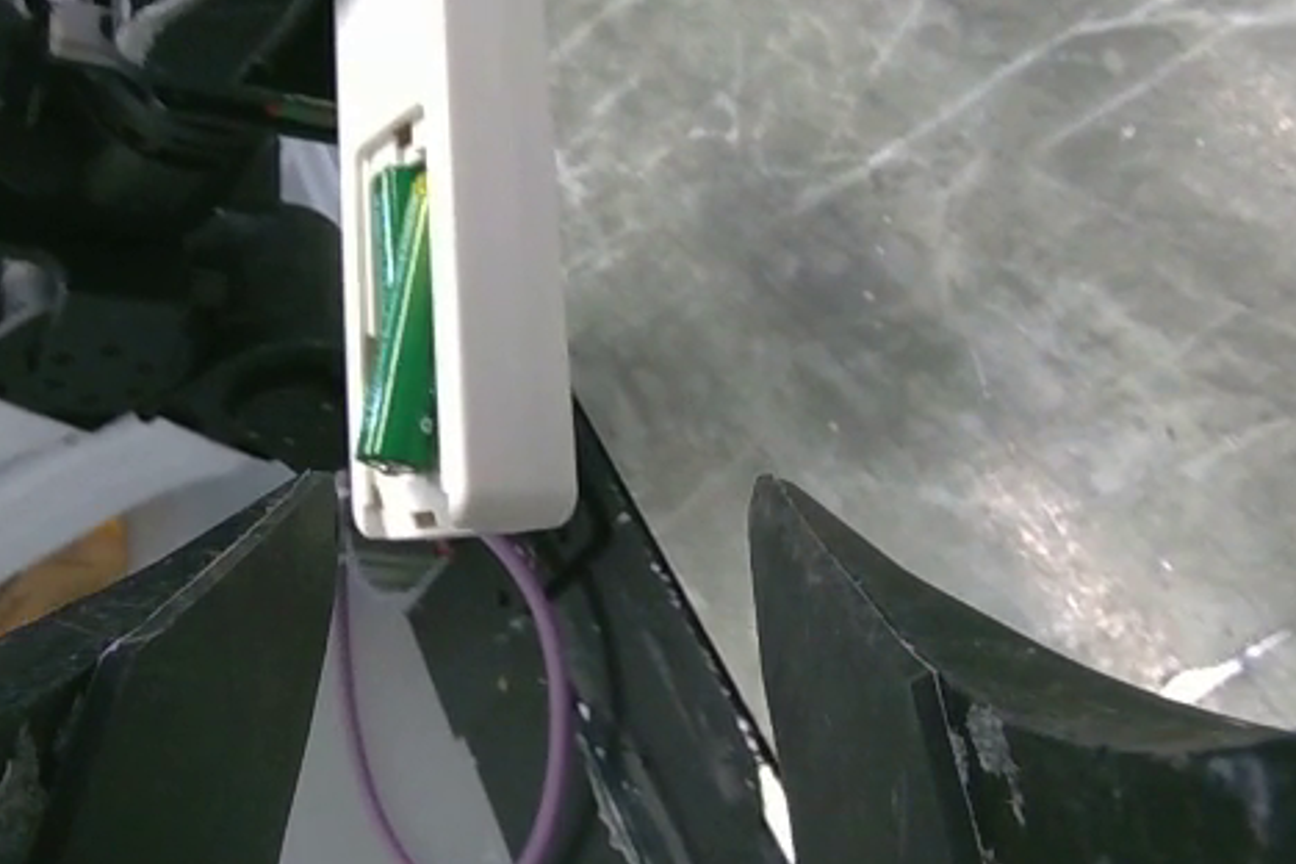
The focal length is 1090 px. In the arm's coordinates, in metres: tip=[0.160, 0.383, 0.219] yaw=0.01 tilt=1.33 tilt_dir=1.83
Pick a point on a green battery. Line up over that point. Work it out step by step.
Green battery: pixel (397, 441)
Spot straight below the gripper: (540, 500)
Gap right in the image ≈ -0.009 m
Gap up in the image ≈ 0.007 m
Image right, in the arm's axes = (cos(yaw), sin(yaw)) = (cos(0.01), sin(0.01)) = (1.000, 0.010)
Image up, in the arm's axes = (-sin(yaw), cos(yaw)) = (-0.010, 1.000)
Move = gap right × image right + gap up × image up = -0.009 × (1.000, 0.010) + 0.007 × (-0.010, 1.000) = (-0.009, 0.007) m
New position = tip + move = (0.160, 0.383) + (-0.009, 0.007) = (0.151, 0.390) m
Distance to move = √((-0.009)² + 0.007²) = 0.011 m
Lined up before the move (within 0.02 m)? 0.011 < 0.02, so yes
